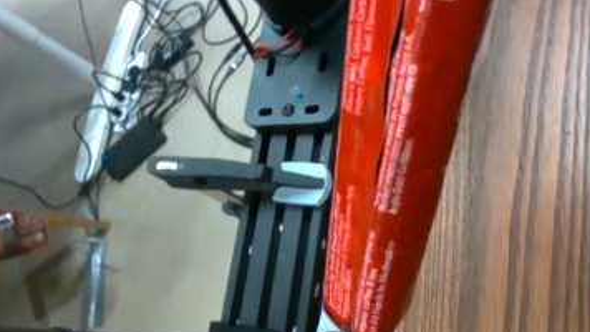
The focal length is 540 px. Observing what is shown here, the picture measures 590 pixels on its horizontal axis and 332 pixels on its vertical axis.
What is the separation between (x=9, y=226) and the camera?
4.349 ft

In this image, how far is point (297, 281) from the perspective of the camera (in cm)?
32.8

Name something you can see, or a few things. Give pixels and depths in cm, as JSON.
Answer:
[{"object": "power strip", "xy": [115, 97], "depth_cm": 171.6}, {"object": "black rail", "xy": [270, 196], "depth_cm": 35.2}]

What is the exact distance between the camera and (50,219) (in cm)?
148.0

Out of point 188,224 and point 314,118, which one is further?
point 188,224

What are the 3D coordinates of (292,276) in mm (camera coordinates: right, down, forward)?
(0, 66, 327)

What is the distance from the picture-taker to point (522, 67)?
1.054 feet

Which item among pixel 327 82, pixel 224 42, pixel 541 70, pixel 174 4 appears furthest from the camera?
pixel 174 4

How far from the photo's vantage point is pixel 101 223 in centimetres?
156.8

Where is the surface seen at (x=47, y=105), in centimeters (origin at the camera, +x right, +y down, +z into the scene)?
(-82.6, -20.5, 192.1)

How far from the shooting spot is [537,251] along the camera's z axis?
282mm

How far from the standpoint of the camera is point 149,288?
1442 millimetres

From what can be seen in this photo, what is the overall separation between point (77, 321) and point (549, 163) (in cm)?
147.4

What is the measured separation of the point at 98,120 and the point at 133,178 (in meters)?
0.249

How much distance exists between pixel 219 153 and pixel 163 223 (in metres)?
0.241

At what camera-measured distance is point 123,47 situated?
1.770 meters

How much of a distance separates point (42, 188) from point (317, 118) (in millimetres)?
1642

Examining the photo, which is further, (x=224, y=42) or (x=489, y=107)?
(x=224, y=42)
